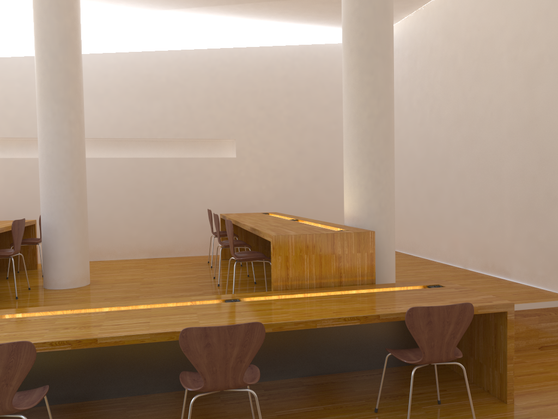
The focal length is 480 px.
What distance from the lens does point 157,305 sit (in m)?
2.98

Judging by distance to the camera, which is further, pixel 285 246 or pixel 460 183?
pixel 460 183

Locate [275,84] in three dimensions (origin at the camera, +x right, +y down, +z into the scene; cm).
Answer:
(-5, -181, 698)

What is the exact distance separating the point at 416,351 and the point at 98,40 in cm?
585

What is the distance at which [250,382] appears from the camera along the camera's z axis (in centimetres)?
229

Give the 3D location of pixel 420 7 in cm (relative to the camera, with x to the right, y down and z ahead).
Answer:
(180, -256, 615)

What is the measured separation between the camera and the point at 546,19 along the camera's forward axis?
4155mm

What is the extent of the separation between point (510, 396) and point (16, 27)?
6.84 m

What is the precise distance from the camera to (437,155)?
5.86m

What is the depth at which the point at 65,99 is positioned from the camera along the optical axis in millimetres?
4600

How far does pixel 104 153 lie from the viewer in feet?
21.9

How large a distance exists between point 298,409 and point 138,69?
17.1 ft

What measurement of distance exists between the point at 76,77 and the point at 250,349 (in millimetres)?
3620

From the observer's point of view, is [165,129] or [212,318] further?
[165,129]

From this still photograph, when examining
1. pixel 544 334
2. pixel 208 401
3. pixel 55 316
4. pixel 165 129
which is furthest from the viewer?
pixel 165 129

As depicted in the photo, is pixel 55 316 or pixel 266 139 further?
pixel 266 139

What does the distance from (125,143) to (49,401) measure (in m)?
4.39

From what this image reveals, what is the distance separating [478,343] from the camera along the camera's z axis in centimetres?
311

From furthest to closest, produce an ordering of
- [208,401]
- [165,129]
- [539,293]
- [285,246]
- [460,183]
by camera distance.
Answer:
[165,129]
[460,183]
[539,293]
[285,246]
[208,401]

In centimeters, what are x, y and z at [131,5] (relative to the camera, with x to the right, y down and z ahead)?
(-184, -253, 601)

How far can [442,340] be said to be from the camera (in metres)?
2.49

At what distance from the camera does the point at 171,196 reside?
6700 mm

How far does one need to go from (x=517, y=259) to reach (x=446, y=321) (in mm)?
2539
